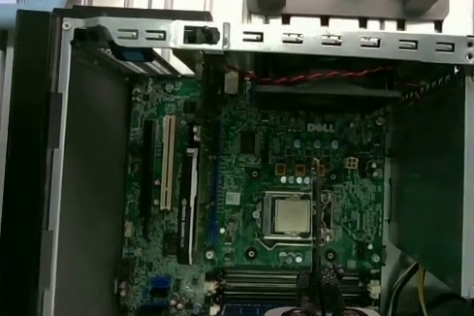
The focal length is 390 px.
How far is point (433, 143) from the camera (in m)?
0.281
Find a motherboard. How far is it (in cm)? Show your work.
Position in the image: (229, 183)
Edge pixels: (125, 206), (382, 218)
Size in pixels = sqrt((382 - 125)^2 + (218 - 206)^2) = 257 px
True size ≈ 24.3 cm
Depth = focal length * true size / size in pixels = 390 * 24.3 / 257 = 36.9 cm
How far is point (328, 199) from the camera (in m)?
0.366
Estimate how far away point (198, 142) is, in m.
0.301
